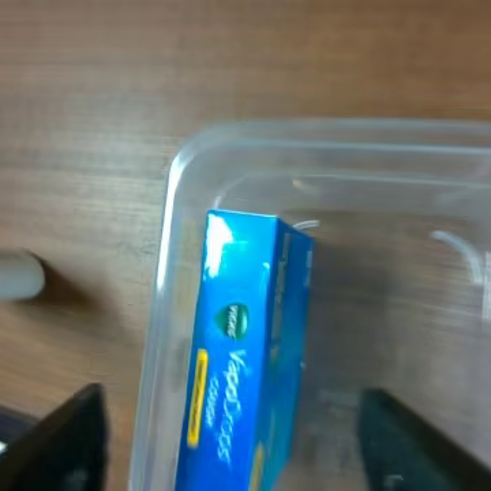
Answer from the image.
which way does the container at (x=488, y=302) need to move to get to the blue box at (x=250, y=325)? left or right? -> left
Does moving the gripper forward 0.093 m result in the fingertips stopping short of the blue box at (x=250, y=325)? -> no
